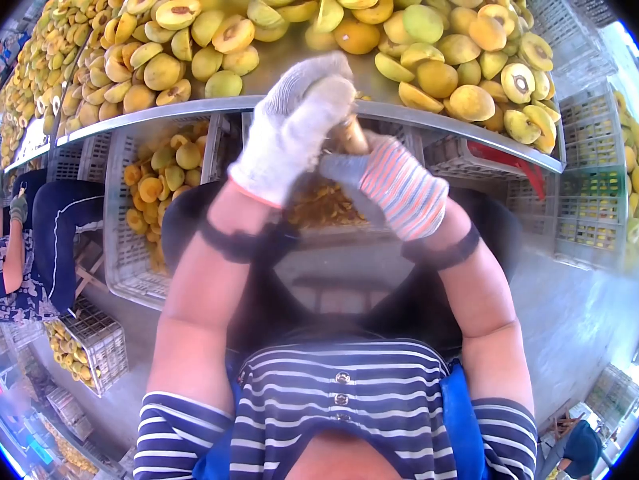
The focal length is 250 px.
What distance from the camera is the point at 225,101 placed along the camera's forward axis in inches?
11.24

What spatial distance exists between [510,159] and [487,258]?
44.2 centimetres

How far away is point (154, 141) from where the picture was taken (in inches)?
21.19

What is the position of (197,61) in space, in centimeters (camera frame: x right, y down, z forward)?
(-19.3, -28.8, 28.1)

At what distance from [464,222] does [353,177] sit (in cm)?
12.6

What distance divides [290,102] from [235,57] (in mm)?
231

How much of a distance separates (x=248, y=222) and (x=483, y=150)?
0.635m

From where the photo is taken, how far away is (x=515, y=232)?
1.873ft

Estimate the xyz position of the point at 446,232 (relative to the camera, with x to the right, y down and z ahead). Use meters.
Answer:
(0.129, -0.008, 0.226)

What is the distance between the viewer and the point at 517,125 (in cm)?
24.7

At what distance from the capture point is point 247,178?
207 mm

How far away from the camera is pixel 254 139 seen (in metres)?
0.200

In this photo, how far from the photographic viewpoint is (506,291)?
233 mm

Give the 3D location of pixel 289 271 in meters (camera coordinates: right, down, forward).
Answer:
(-0.094, 0.097, 0.752)

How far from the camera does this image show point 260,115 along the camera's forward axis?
0.192 meters

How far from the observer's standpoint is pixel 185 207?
30.1cm
